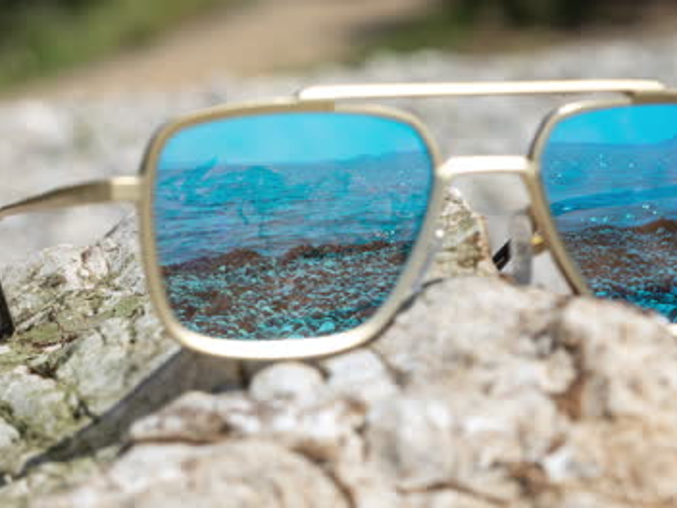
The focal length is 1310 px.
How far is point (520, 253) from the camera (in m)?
0.285
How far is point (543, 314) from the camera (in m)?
0.253
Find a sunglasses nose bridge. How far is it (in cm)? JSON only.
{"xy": [483, 166], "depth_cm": 27.0}
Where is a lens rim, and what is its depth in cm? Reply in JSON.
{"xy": [285, 343], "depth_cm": 25.9}
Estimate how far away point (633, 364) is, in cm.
24.3
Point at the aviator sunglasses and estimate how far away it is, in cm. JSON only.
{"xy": [377, 201], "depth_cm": 27.1}
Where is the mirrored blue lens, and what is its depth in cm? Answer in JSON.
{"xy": [287, 220], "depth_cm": 26.9}
